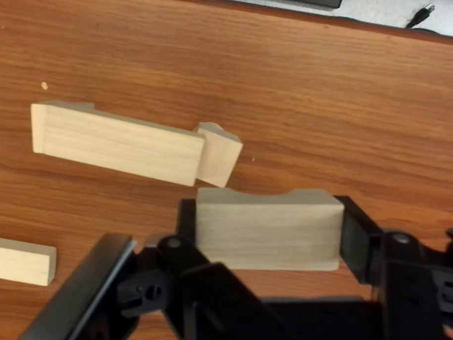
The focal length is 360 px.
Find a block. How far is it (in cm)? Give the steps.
Location: (14, 260)
Opposite edges: (11, 280), (18, 241)
Size in pixels = sqrt((18 - 11)^2 + (280 - 241)^2) = 40 px
Real size: about 3.5 cm
Distance = focal length * real size / size in pixels = 360 * 3.5 / 40 = 31.5 cm
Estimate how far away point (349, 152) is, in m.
0.305
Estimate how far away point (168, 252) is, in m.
0.115
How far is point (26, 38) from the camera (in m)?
0.283
